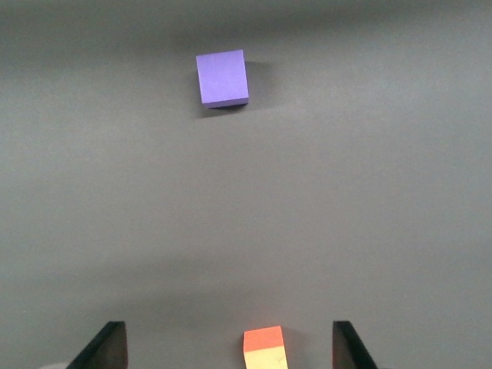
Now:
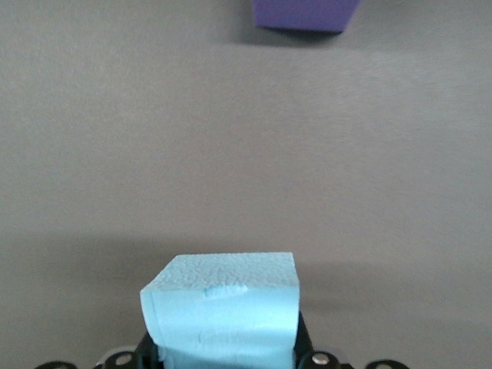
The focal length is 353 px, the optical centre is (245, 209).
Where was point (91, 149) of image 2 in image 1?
[143, 181]
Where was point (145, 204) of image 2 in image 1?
[174, 201]
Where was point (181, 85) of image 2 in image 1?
[179, 143]
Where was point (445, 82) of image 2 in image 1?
[299, 116]
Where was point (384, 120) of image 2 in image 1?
[276, 139]
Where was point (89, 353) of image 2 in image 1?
[163, 279]
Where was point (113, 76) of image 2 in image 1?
[146, 145]
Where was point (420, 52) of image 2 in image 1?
[285, 105]
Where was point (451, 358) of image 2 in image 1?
[333, 242]
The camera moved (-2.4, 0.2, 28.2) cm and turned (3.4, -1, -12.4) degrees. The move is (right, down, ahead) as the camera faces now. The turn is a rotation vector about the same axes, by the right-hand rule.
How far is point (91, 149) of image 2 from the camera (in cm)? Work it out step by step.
Same point in image 1: (143, 181)
Lens distortion: small
Without the rotation = (143, 181) rotated by (-3.4, 1, 12.4) degrees = (156, 182)
Disparity in x = 156 - 91 = 65 px
Pixels from centre = 156 - 245 = -89 px
Depth = (focal length × move right - pixels from centre × move ahead) / disparity = (353 × (-2.4) - (-89) × 28.2) / 65 = (-847.2 - (-2509.8)) / 65 = 1662.6 / 65 = 25.6 cm
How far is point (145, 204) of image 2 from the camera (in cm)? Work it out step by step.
Same point in image 1: (174, 201)
Lens distortion: small
Without the rotation = (174, 201) rotated by (-3.4, 1, 12.4) degrees = (182, 207)
Disparity in x = 182 - 145 = 37 px
Pixels from centre = 182 - 245 = -63 px
Depth = (focal length × move right - pixels from centre × move ahead) / disparity = (353 × (-2.4) - (-63) × 28.2) / 37 = (-847.2 - (-1776.6)) / 37 = 929.4 / 37 = 25.1 cm
